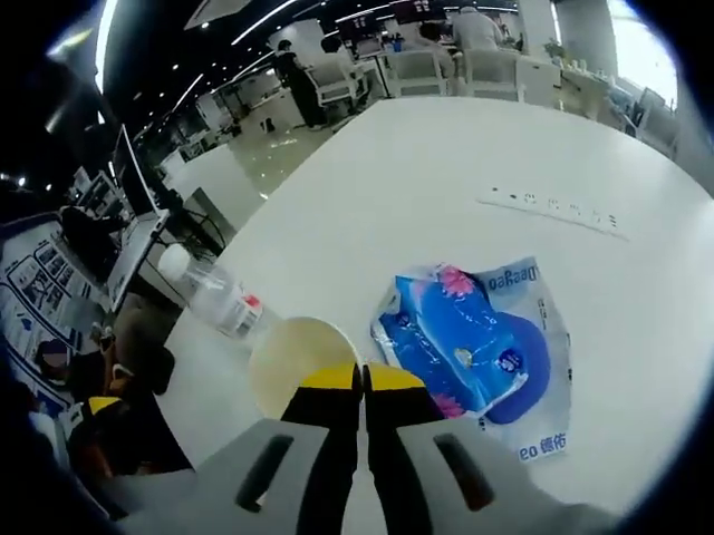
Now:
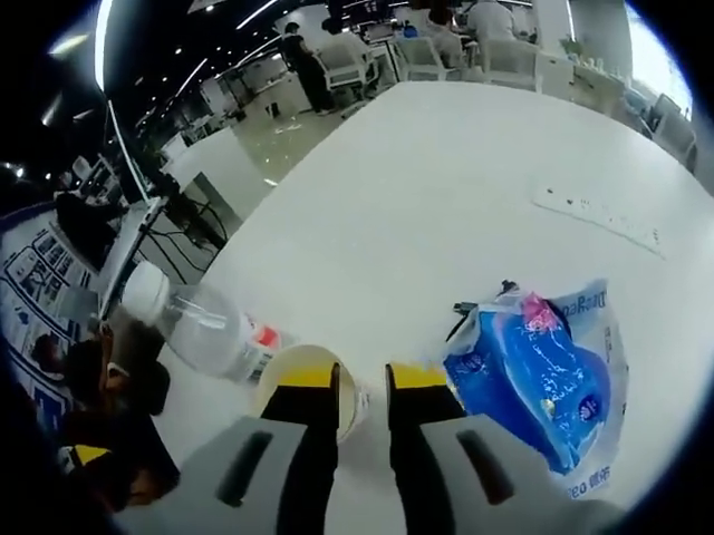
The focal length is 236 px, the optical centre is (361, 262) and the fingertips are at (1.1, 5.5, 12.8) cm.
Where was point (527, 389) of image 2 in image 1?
[441, 340]
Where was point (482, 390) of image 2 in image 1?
[410, 343]
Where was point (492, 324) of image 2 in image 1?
[409, 288]
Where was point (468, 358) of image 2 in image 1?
[399, 317]
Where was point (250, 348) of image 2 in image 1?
[239, 305]
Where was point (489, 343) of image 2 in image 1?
[407, 303]
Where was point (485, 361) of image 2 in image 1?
[411, 319]
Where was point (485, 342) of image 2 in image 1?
[405, 302]
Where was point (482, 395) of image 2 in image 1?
[409, 346]
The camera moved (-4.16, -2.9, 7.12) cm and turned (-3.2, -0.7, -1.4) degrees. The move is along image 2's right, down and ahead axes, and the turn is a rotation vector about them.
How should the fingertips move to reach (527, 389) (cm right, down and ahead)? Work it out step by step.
Match in image 1: (441, 340)
Lens distortion: too large to triangulate
Depth by eye: about 10.7 cm
Right of the camera: about 10.7 cm
Down from the camera: about 8.2 cm
Offset = (right, down, depth) - fingertips = (10.7, 8.2, 10.7) - (1.1, 5.5, 12.8) = (9.6, 2.7, -2.1) cm
Between the fingers? no
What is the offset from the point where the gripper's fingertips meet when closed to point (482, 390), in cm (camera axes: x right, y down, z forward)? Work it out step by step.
Match in image 1: (410, 343)
Lens distortion: too large to triangulate
Depth by eye: about 13.5 cm
Right of the camera: about 8.7 cm
Down from the camera: about 9.2 cm
Offset = (right, down, depth) - fingertips = (8.7, 9.2, 13.5) - (1.1, 5.5, 12.8) = (7.6, 3.7, 0.7) cm
Between the fingers? no
